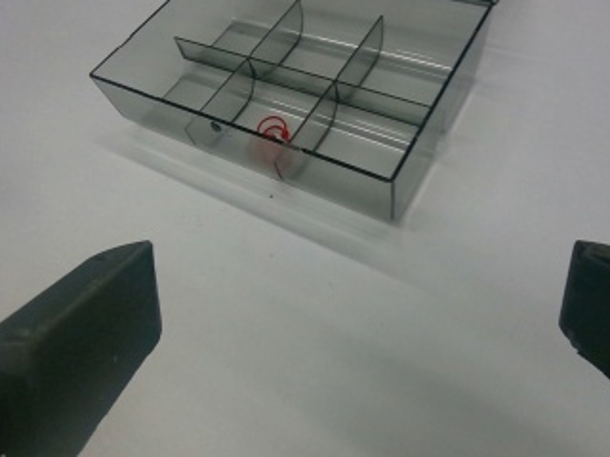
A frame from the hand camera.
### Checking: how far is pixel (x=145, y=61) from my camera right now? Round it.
approximately 25 cm

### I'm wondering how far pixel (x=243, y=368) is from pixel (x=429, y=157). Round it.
approximately 14 cm

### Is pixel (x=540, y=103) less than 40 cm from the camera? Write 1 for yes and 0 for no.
1

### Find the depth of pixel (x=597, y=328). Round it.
approximately 8 cm

